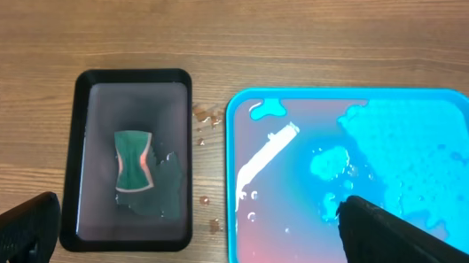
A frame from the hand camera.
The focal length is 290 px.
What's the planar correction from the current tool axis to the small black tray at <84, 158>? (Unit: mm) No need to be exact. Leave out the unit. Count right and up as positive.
[-188, -208]

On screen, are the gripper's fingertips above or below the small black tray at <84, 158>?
below

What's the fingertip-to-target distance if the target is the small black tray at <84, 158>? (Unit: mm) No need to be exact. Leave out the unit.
417

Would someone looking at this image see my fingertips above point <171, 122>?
no

